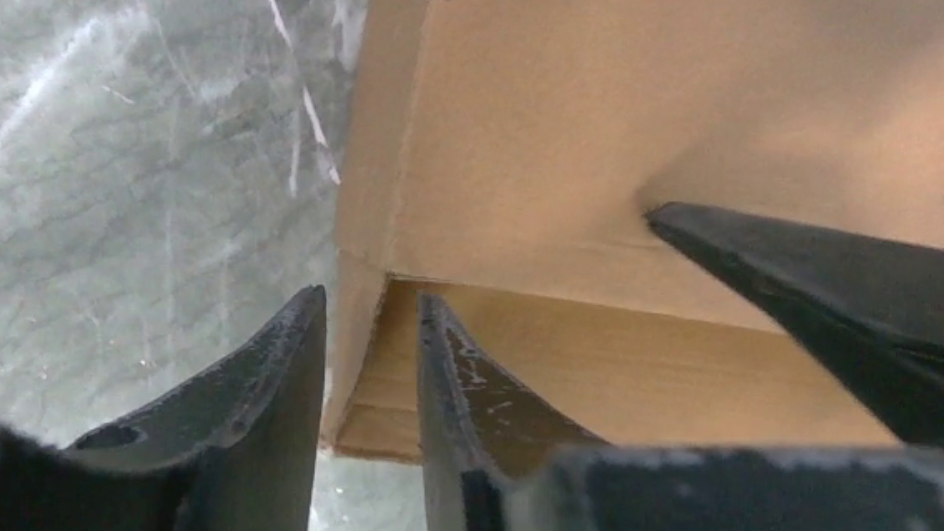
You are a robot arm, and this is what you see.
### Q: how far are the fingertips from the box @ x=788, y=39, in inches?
My estimate: 4.8 inches.

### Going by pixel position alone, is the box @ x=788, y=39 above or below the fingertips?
The box @ x=788, y=39 appears above the fingertips in the camera image.

